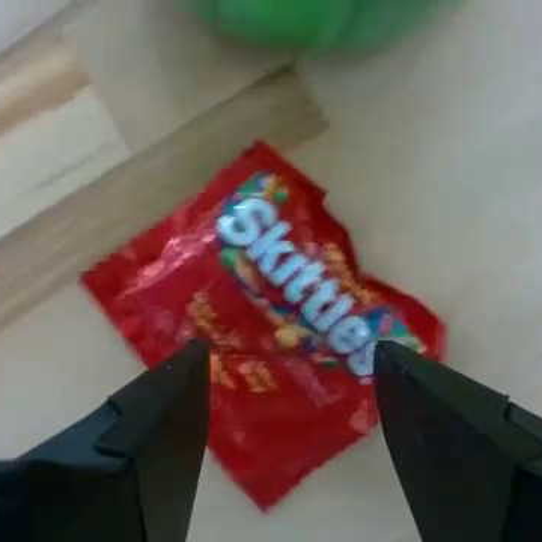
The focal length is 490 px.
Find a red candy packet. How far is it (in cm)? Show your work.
Position in the image: (240, 277)
Opposite edges: (185, 203), (362, 434)
Size in pixels = √((362 - 185)² + (434 - 203)²) = 291 px
Actual size ≈ 7.8 cm
Distance = focal length · actual size / size in pixels = 490 · 7.8 / 291 = 13.1 cm
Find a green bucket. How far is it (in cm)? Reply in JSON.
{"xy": [273, 23], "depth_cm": 11.7}
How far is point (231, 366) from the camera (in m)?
0.13
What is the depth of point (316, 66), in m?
0.14
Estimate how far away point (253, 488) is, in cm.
13.5
